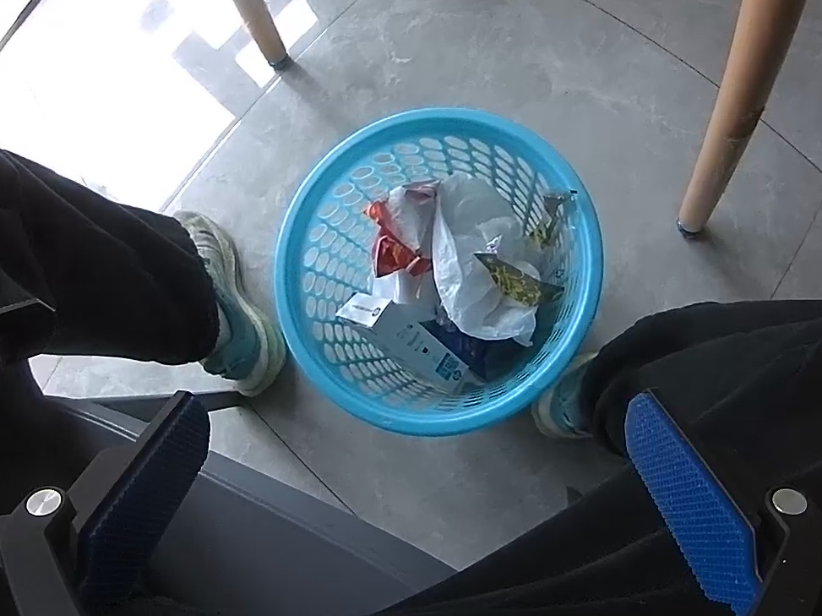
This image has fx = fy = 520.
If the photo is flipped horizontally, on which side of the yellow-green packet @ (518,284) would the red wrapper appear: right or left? right
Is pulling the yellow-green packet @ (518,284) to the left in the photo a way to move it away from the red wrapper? no
